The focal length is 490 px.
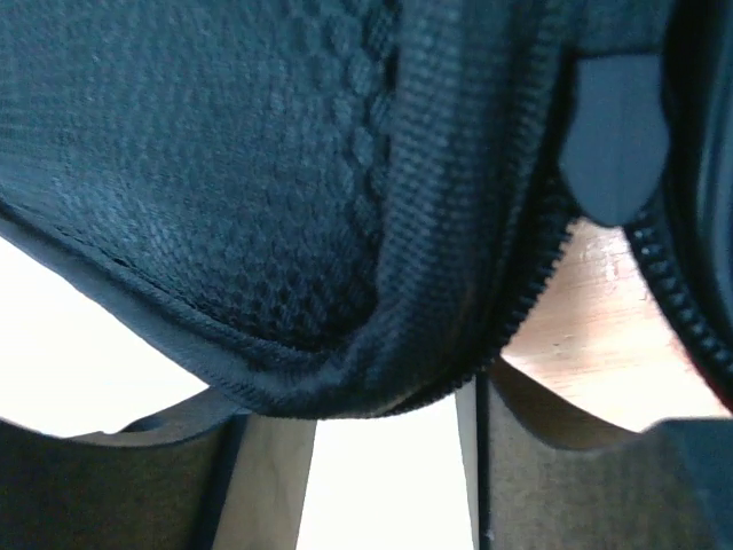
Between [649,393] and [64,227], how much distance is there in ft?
0.53

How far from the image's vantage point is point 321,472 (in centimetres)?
19.4

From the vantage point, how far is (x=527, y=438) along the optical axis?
0.06 meters

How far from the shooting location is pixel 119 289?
10.8 centimetres

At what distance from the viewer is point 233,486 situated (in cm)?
7.4

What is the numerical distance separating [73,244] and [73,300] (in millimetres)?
99

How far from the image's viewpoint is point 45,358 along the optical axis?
23.2 cm

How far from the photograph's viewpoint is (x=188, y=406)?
89 millimetres

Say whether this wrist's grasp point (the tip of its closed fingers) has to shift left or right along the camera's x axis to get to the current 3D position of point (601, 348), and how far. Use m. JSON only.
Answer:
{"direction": "right", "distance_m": 0.060}

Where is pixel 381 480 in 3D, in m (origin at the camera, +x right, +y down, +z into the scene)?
(0.006, 0.077, 0.184)

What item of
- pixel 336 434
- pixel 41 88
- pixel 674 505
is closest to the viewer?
pixel 674 505

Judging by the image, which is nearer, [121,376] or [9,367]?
[121,376]

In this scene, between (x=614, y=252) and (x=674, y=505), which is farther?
(x=614, y=252)

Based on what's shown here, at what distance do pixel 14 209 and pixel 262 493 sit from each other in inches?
4.67

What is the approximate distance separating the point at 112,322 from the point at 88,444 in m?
0.18

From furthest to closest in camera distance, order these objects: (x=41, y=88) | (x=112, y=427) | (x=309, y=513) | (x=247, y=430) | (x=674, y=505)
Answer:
1. (x=112, y=427)
2. (x=309, y=513)
3. (x=41, y=88)
4. (x=247, y=430)
5. (x=674, y=505)

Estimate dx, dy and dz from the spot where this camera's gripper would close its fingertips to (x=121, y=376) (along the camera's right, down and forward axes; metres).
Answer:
(-0.110, 0.024, 0.067)

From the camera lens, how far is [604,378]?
0.452 feet

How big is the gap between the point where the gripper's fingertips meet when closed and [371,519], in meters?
0.09

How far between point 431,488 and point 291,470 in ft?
0.28

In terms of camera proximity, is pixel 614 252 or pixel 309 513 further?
pixel 309 513

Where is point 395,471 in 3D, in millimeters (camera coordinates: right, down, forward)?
(11, 72, 180)

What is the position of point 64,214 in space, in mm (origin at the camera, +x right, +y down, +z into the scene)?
(-69, -14, 118)

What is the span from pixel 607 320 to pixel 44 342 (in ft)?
0.75

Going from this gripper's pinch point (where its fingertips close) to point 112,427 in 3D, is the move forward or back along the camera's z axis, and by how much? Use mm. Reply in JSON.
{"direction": "forward", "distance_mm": 83}

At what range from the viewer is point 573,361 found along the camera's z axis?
14.0 centimetres

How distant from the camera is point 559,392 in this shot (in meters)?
0.14
